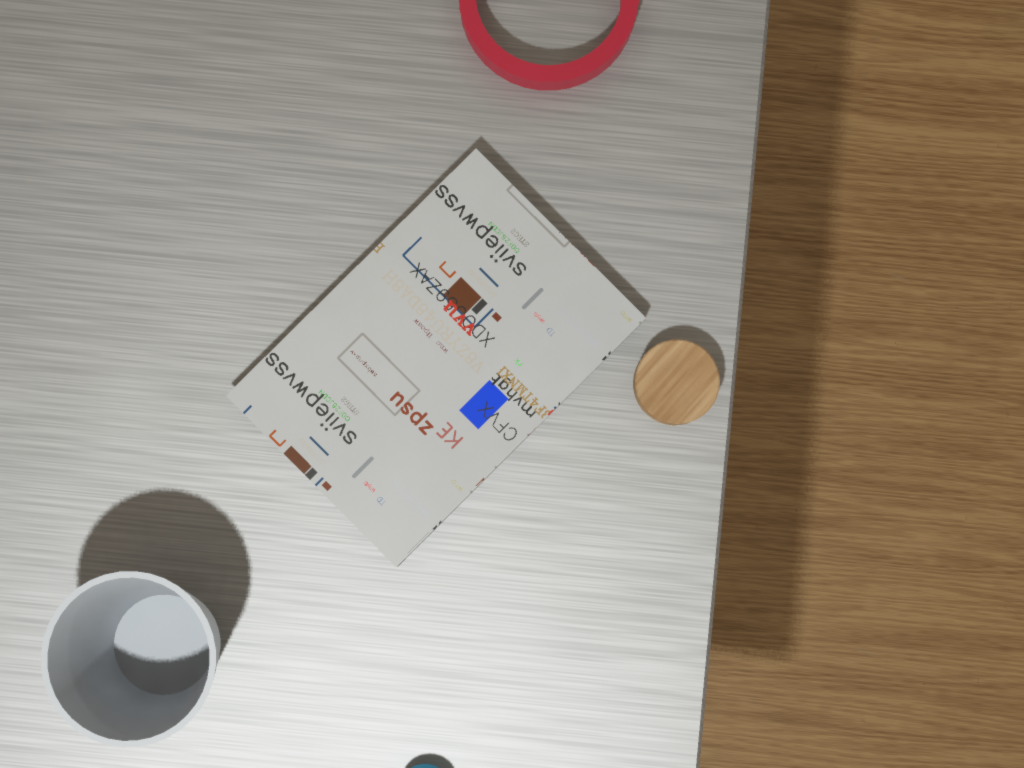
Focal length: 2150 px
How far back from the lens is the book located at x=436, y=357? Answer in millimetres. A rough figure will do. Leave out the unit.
1107

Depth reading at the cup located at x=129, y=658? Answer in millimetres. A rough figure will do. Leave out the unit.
1113

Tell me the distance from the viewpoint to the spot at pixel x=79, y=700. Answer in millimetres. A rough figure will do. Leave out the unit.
1034

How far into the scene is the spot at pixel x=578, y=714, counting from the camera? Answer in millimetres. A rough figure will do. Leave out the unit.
1115

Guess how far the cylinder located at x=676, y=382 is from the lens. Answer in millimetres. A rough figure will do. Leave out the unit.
1103

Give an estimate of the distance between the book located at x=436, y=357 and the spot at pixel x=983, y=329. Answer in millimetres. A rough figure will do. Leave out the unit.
803

